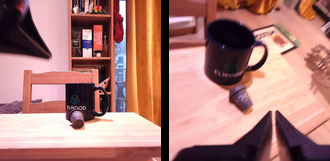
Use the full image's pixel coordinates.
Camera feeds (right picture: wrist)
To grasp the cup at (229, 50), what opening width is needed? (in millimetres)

Probably around 117 mm.

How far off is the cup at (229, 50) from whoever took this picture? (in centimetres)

Around 22.9 cm.

